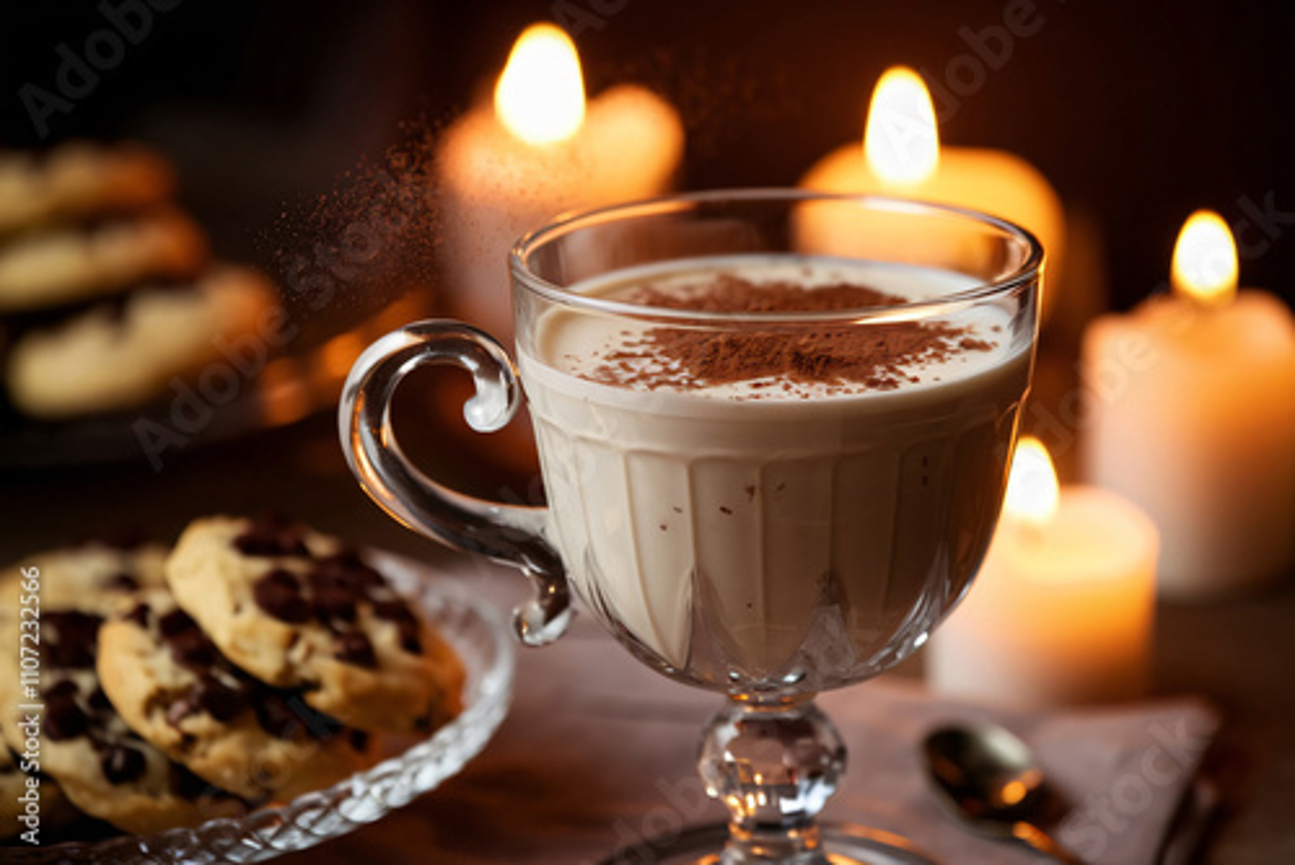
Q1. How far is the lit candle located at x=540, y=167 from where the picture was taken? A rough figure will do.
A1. That's 18 in.

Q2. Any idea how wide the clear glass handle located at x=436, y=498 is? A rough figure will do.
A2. Roughly 1 in.

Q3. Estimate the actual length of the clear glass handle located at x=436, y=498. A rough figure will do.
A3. Estimated 2 in.

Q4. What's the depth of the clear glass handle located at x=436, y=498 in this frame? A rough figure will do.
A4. 15 in from the camera.

